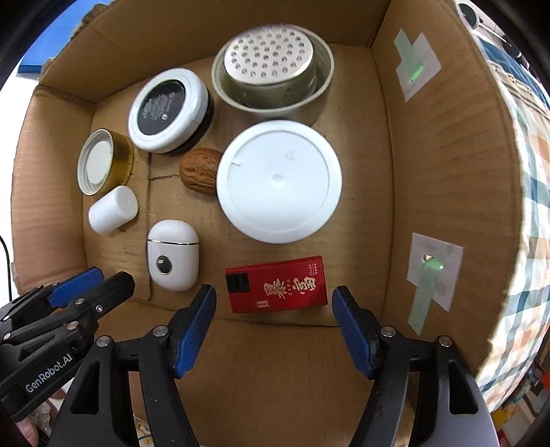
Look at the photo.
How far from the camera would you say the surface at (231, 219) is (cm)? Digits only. 11.1
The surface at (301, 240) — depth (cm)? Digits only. 14.7
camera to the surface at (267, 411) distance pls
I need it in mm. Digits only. 76
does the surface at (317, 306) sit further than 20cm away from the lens no
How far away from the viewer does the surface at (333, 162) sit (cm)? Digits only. 10.0
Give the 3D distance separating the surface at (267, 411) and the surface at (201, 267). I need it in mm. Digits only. 118
